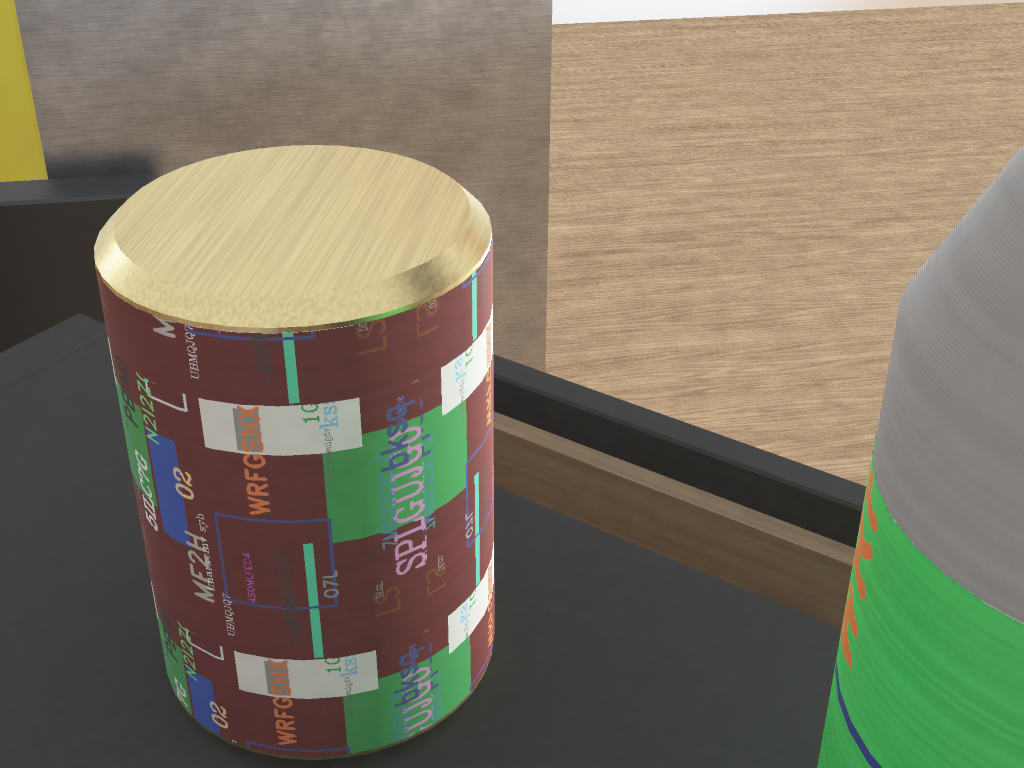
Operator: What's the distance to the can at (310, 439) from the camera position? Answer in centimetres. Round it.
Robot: 24
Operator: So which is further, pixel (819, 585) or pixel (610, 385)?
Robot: pixel (610, 385)
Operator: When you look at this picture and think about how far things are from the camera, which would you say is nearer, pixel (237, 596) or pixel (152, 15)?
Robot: pixel (237, 596)
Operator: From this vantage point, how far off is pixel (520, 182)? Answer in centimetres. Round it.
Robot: 186
